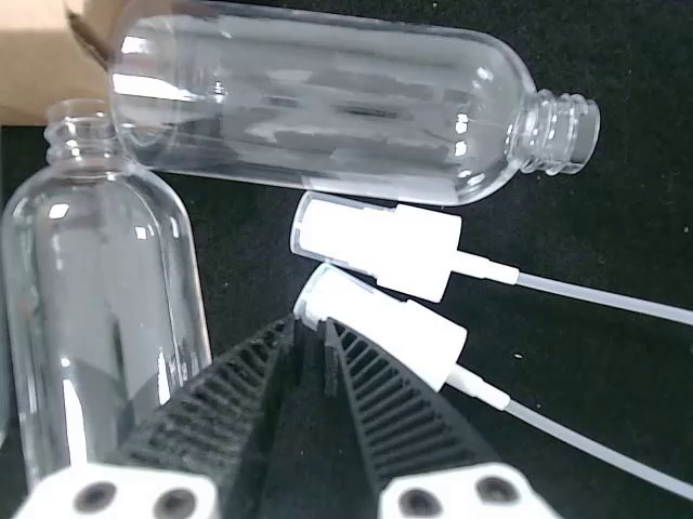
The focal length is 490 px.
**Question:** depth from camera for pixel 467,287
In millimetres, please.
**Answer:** About 158 mm.

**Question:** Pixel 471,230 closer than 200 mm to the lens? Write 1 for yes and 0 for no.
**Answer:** 1

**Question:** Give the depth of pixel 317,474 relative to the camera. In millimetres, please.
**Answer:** About 155 mm.

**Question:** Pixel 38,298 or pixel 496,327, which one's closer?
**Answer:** Pixel 38,298.

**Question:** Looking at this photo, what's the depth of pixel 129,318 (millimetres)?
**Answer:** About 136 mm.

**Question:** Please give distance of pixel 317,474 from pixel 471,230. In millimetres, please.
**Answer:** About 91 mm.

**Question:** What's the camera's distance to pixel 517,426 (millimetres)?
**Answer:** About 155 mm.

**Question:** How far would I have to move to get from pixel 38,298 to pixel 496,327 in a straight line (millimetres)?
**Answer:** About 135 mm.

